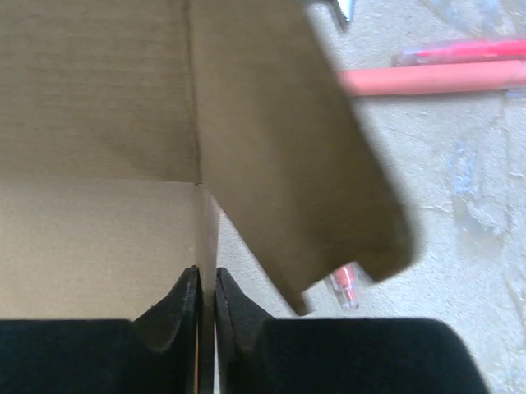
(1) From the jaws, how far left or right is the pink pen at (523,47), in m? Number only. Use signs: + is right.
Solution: 0.130
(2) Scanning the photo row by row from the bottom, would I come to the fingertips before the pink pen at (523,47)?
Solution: yes
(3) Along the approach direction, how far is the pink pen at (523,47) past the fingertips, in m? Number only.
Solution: 0.063
